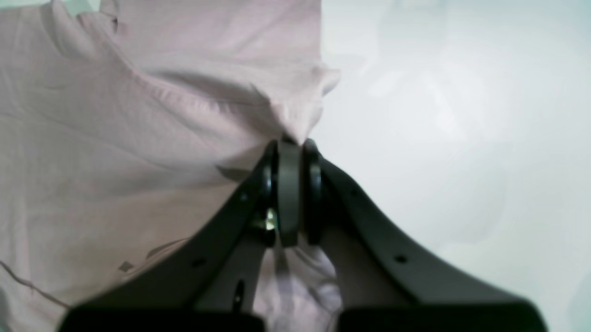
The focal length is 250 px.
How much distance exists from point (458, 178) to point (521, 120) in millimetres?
60

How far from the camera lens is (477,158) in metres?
0.19

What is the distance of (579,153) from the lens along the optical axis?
18.2cm

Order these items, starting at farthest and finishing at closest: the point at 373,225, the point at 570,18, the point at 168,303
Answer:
the point at 570,18
the point at 373,225
the point at 168,303

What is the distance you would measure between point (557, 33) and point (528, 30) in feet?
0.07

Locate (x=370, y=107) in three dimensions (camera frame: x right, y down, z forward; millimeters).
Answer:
(56, -45, 192)

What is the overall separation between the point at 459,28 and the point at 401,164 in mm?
106

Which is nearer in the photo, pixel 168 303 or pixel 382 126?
pixel 168 303

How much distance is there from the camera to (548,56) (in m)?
0.18

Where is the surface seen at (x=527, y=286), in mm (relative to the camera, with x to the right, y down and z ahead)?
(181, 95, 196)

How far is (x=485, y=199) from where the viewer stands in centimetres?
19.2

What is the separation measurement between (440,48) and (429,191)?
0.11 meters

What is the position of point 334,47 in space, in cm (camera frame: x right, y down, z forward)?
(2.9, -9.0, 19.0)

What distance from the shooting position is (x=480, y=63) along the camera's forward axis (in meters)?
0.18

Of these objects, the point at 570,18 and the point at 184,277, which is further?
the point at 570,18

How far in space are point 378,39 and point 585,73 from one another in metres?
0.15

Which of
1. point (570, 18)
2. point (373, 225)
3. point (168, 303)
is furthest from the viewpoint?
point (570, 18)

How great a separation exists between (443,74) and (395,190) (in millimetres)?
92

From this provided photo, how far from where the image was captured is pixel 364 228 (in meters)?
0.07

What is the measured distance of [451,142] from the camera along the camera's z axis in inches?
7.47

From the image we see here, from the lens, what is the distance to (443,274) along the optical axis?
5.3 cm

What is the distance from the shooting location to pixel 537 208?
0.19 m
